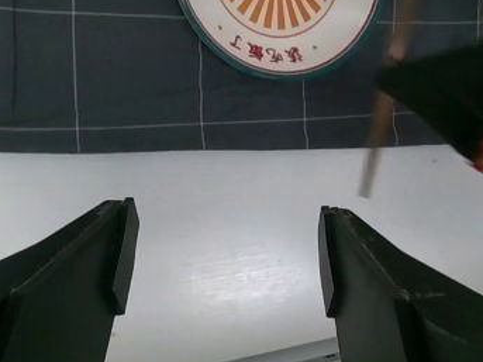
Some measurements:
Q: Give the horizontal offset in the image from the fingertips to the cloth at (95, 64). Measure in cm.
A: Approximately 11.0 cm left.
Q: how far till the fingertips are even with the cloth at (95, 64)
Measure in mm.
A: 234 mm more.
